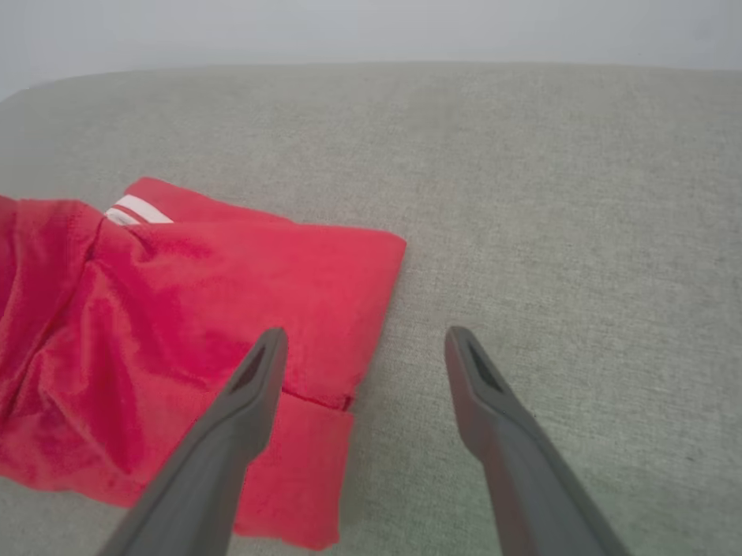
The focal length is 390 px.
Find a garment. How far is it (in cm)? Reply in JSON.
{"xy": [99, 314], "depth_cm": 16.8}
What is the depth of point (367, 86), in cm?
32.3
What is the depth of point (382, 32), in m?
0.474
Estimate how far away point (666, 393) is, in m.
0.150
